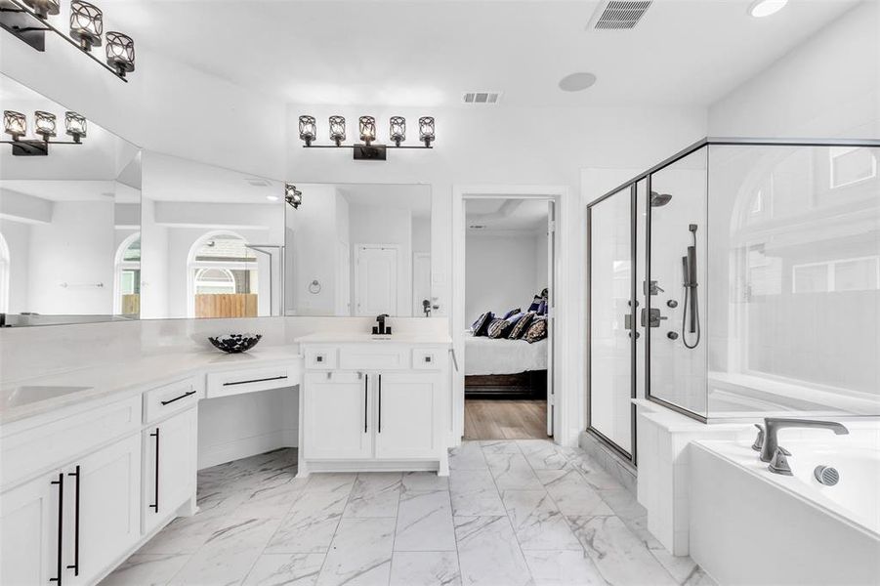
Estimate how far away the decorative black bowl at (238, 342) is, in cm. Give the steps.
Endpoints: (208, 337), (262, 337)
Physical span ≈ 35.4 cm
Span in the image = 262 − 208 = 54 px
Focal length ≈ 400 px
Distance = focal length × physical span / span in the image = 400 × 35.4 / 54 = 262.2 cm
